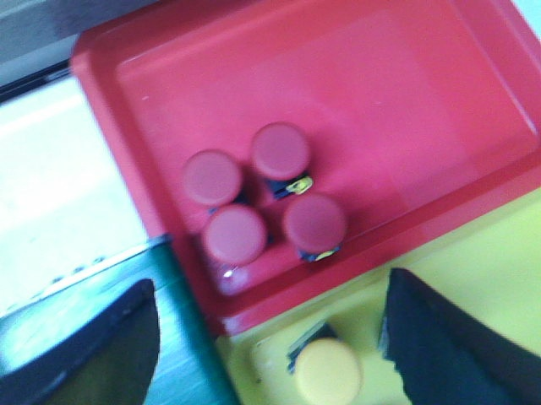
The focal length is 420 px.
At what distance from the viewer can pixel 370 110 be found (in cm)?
33.9

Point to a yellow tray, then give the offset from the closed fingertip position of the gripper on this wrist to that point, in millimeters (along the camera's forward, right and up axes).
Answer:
[474,262], offset (201, 153, -21)

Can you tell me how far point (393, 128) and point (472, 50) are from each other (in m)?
0.096

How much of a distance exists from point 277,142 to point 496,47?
214mm

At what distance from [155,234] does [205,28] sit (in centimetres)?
17.9

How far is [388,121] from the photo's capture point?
1.105 ft

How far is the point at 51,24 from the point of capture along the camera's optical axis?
0.916 ft

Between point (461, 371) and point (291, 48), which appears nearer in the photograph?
point (461, 371)

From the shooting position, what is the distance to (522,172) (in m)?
0.300

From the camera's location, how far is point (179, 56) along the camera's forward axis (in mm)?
352

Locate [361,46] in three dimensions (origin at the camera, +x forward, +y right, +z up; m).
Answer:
(0.349, 0.078, 0.122)

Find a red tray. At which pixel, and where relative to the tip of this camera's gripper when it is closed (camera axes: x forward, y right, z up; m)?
[405,109], offset (0.222, 0.108, 0.100)

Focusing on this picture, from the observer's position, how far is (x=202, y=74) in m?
0.349

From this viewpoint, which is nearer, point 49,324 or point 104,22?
point 49,324

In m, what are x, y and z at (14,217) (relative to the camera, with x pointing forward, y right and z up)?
(0.332, -0.200, -0.019)

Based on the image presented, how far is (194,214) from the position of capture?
32.7 centimetres

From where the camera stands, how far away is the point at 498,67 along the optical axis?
0.341 meters

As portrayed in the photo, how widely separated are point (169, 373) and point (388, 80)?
0.270m
